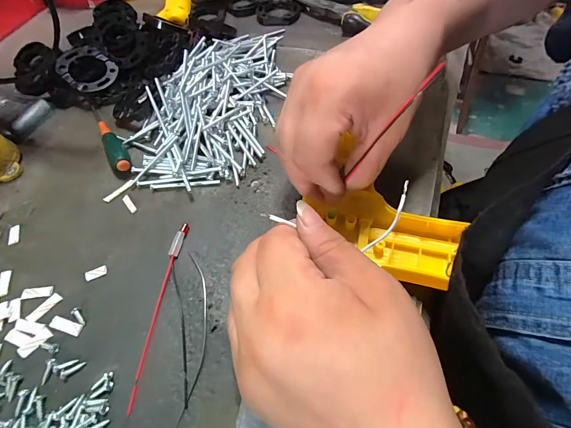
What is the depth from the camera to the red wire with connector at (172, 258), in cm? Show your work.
Opposite edges: (186, 222), (127, 412)
Real size parallel to the image plane ≈ 13.8 cm
Apparent size = √((186 − 127)² + (412 − 222)²) = 199 px
Focal length ≈ 310 px
Depth = focal length × real size / apparent size = 310 × 13.8 / 199 = 21.5 cm
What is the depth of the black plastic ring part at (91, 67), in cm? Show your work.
Opposite edges: (64, 51), (109, 87)
Real size parallel to the image plane ≈ 6.1 cm
Apparent size = √((109 − 64)² + (87 − 51)²) = 58 px
Depth = focal length × real size / apparent size = 310 × 6.1 / 58 = 32.6 cm
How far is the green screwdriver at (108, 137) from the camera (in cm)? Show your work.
Opposite edges: (93, 105), (119, 176)
Real size parallel to the image plane ≈ 7.5 cm
Apparent size = √((119 − 93)² + (176 − 105)²) = 76 px
Depth = focal length × real size / apparent size = 310 × 7.5 / 76 = 30.6 cm
